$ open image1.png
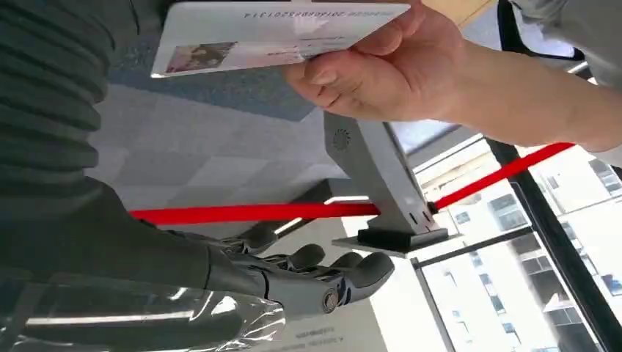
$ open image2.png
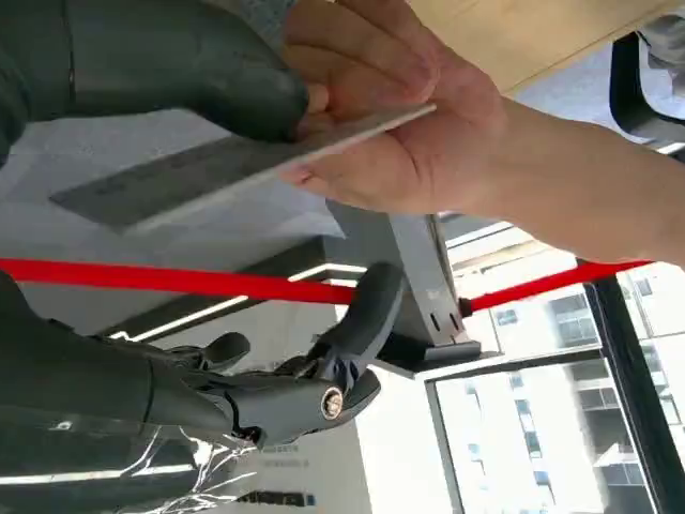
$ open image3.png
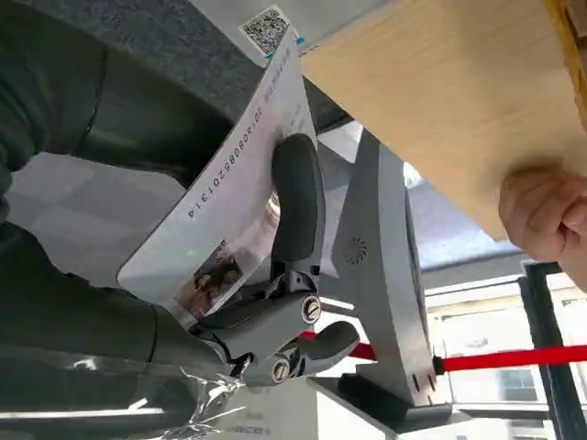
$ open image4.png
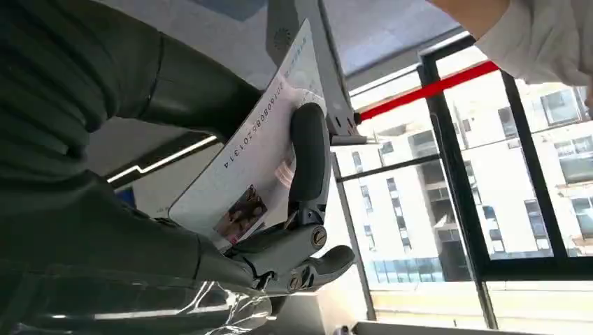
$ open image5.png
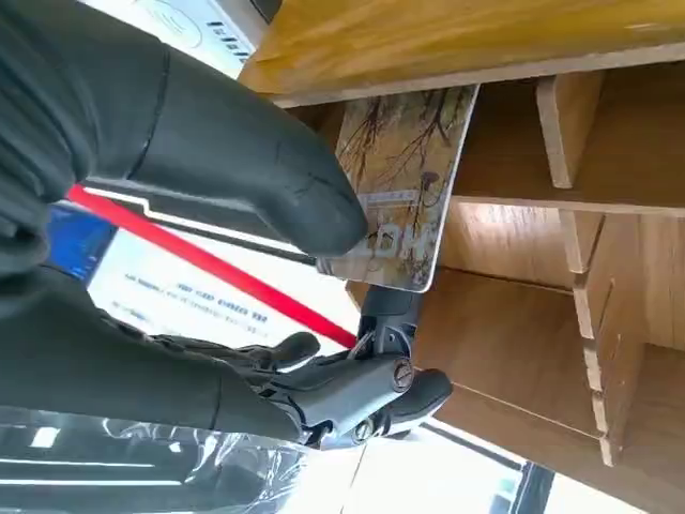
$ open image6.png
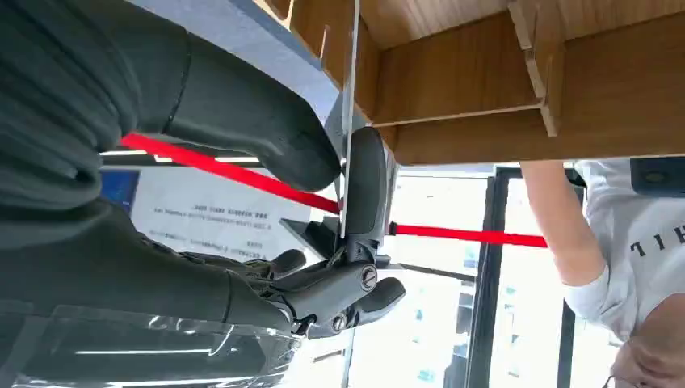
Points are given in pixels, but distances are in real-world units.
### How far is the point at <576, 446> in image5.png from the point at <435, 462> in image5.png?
Taking depth into account, the point at <576, 446> in image5.png and the point at <435, 462> in image5.png are 3.5 m apart.

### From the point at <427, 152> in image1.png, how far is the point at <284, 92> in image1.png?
The segment joining the point at <427, 152> in image1.png and the point at <284, 92> in image1.png has a length of 2.2 m.

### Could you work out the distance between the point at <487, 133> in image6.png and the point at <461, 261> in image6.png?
The distance from the point at <487, 133> in image6.png to the point at <461, 261> in image6.png is 3.4 m.

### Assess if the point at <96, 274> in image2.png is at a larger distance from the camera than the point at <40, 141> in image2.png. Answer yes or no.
No

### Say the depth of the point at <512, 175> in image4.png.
The depth at the point at <512, 175> in image4.png is 2.7 m.

